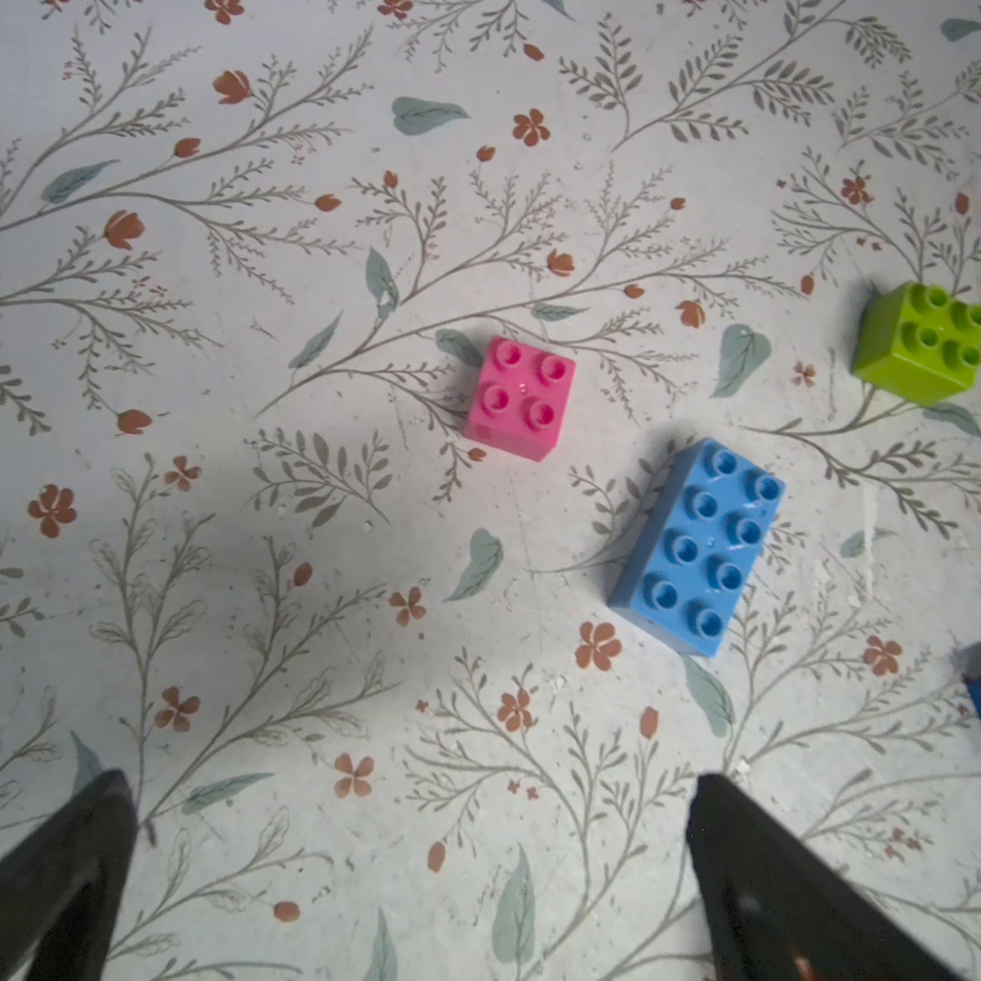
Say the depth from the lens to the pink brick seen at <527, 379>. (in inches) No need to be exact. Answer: Roughly 8 inches from the viewpoint.
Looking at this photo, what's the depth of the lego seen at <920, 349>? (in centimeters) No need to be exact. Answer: Roughly 20 centimeters.
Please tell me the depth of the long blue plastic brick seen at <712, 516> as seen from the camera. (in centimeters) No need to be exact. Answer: The camera is 18 centimeters from the long blue plastic brick seen at <712, 516>.
